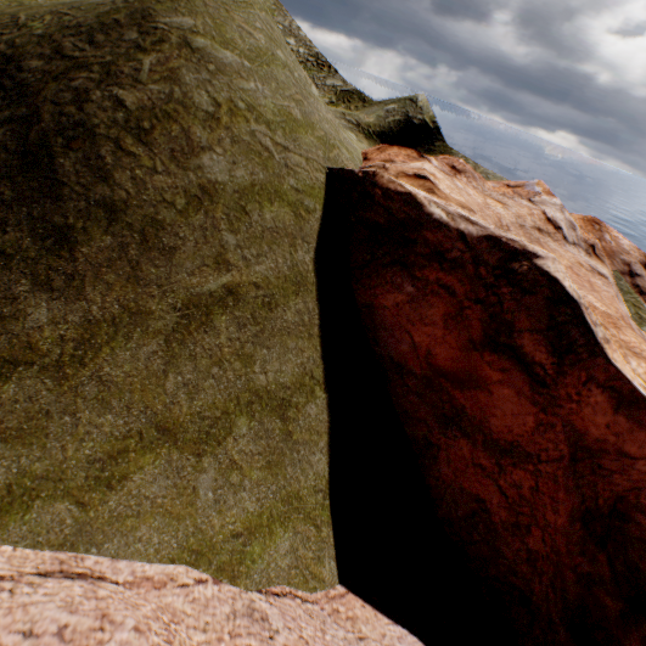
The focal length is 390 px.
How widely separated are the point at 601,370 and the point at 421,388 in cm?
595

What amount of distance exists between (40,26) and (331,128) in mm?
13393

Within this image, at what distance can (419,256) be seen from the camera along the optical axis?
1570 cm

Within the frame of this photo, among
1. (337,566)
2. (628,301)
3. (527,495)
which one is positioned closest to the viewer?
(337,566)

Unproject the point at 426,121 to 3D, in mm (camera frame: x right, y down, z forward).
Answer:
(9104, -17982, 33739)

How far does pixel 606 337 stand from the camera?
1360 centimetres

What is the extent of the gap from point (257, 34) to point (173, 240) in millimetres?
11681

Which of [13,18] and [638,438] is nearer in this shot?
[638,438]

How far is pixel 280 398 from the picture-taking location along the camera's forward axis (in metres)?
13.6

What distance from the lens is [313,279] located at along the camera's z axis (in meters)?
15.5

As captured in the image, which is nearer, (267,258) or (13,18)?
(267,258)

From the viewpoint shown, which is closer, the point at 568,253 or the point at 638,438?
the point at 638,438

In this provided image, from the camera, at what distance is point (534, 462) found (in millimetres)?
13920

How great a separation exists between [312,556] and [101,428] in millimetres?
7326

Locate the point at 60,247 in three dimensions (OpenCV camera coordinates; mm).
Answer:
(-8028, -2323, 11440)

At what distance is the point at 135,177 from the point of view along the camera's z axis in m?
12.6

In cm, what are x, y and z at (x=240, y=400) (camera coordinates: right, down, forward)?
(-272, 249, 1275)

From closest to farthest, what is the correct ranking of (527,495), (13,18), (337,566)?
(337,566), (527,495), (13,18)

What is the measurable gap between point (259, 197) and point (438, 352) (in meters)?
9.11

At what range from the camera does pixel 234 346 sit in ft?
42.9

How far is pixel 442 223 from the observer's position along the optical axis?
1542cm

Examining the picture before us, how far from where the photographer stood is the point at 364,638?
38.4ft

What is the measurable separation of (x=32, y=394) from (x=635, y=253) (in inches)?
1358
